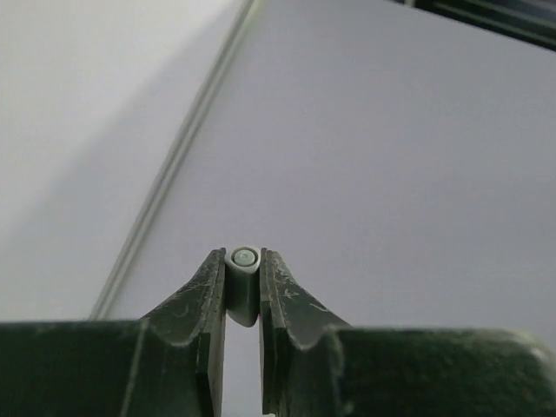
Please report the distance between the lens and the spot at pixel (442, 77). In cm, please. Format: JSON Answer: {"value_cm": 73.1}
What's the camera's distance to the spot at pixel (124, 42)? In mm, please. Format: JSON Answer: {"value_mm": 575}
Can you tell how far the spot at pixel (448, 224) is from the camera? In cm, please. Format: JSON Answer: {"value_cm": 71.2}
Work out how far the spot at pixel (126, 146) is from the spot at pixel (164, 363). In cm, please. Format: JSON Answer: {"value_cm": 72.0}
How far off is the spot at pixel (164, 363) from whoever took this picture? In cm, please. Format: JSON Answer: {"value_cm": 4.4}
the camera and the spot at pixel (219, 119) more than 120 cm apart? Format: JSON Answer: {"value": false}
